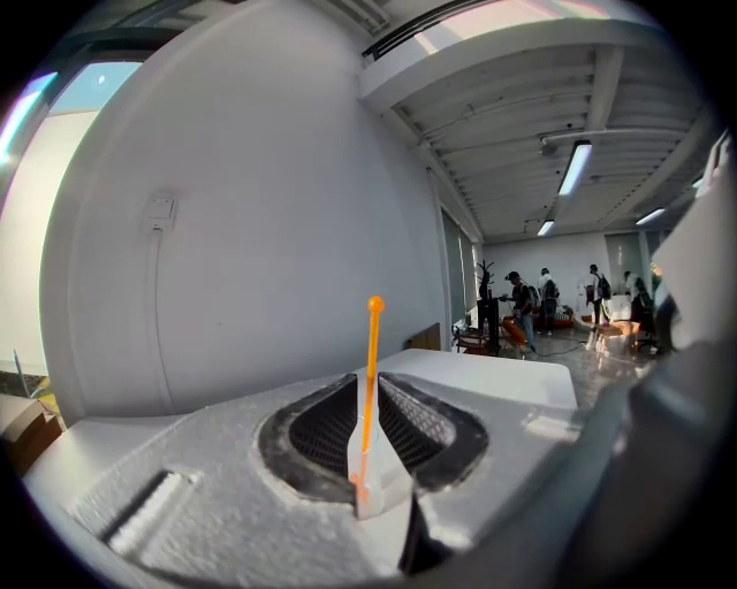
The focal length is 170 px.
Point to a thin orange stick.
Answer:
(371,379)

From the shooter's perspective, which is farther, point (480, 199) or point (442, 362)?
point (480, 199)

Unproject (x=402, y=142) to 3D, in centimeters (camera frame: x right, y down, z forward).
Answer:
(29.8, -133.2, 122.1)

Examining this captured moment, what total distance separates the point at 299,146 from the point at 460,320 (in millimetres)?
3090

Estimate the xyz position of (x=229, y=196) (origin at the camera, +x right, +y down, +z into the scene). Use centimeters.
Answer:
(-40.3, -28.3, 38.3)

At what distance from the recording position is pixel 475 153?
148.3cm

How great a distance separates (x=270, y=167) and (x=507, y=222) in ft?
15.581

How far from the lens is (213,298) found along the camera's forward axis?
36.3cm

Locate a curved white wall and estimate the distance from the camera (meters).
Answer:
(230,229), 0.395 meters

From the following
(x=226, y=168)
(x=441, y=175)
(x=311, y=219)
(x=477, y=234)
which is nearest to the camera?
(x=226, y=168)

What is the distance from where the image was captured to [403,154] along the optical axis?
1.202 meters

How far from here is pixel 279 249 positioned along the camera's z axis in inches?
19.79

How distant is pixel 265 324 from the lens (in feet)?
1.514

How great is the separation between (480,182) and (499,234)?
8.023 feet

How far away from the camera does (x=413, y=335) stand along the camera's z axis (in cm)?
109.2

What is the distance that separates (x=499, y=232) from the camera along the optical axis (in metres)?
3.720

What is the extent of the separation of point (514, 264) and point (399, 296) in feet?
14.595

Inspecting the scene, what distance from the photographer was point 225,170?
1.187 feet

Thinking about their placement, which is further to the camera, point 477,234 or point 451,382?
point 477,234
